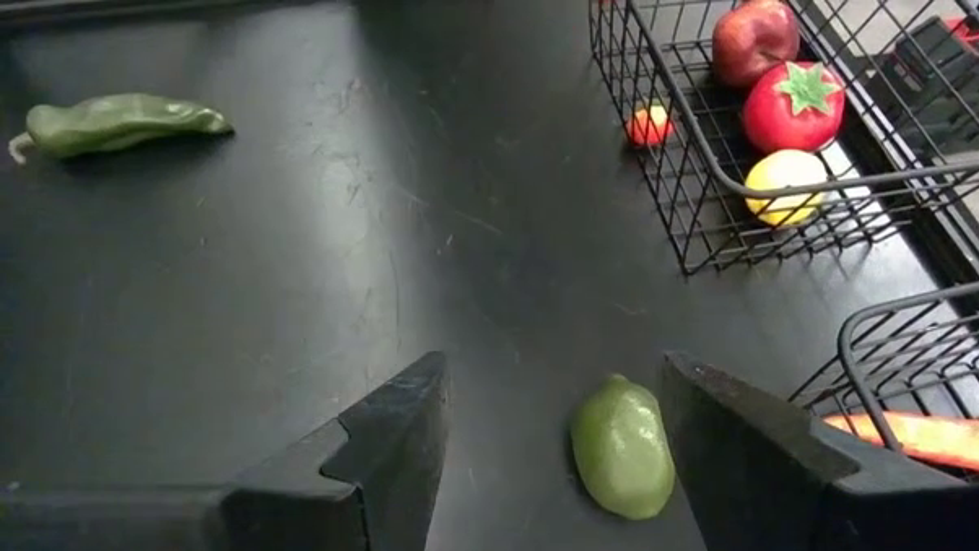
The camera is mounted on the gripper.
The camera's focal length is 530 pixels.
> Splitting the picture with one vertical line so the green avocado and the tomato at <794, 106> land on different sides, which side gets the tomato at <794, 106>: left or right?
right
> With y measured upward from the image's bottom edge, which of the apple or the green avocado comes first when sorting by y descending?
the apple
> To slide the green avocado away from the tomato at <794, 106>, which way should I push it, left or right, from the camera's view?
left
> In an image editor, if I drag the apple horizontally until it overlaps the gripper, which direction, left or right, do I drag?
left
> Rejecting the object shown lower in the frame, which of the green avocado or the tomato at <794, 106> would be chosen?
the tomato
